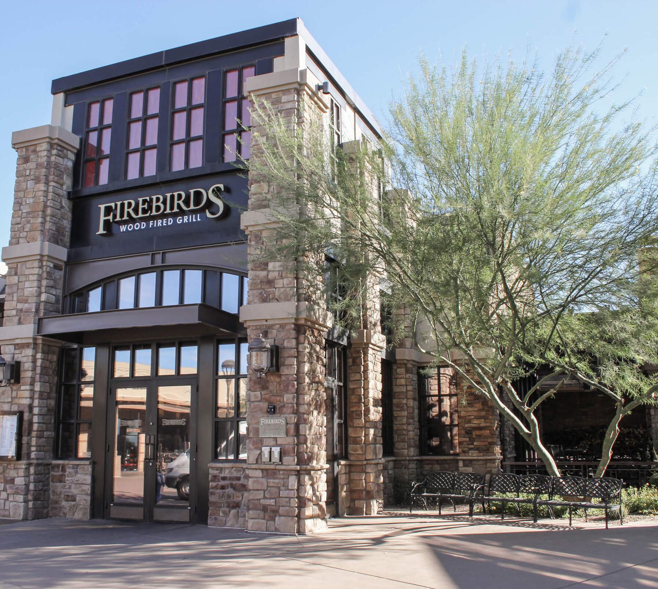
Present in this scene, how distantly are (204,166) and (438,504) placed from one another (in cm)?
738

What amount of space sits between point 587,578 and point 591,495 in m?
3.87

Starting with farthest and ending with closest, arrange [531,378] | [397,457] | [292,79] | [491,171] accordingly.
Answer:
[531,378]
[397,457]
[292,79]
[491,171]

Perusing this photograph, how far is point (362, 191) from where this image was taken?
9.99 m

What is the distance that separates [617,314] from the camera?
9.77 meters

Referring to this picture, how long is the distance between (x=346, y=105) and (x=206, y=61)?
302 centimetres

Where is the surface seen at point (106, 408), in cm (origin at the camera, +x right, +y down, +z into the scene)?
(-388, 199, 1128)

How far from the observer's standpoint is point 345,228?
10422 mm

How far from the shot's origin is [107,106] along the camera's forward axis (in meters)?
12.7

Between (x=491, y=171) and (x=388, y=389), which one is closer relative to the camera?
(x=491, y=171)

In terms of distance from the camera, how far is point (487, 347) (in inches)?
478

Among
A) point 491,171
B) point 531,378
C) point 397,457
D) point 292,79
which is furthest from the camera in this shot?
point 531,378

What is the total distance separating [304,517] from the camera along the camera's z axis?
927 cm

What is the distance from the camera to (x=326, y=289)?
10.5m

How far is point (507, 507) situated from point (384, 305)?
4594mm

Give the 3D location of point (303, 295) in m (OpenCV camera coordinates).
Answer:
(-0.40, 0.02, 9.91)

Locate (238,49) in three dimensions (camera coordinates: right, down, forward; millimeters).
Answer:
(-1645, -4432, 11734)

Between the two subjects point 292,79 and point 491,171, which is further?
point 292,79

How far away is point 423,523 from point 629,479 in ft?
19.6

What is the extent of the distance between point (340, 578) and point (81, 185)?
30.1 ft

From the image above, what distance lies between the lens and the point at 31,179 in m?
12.2

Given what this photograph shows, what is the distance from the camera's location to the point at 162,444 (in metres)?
10.8
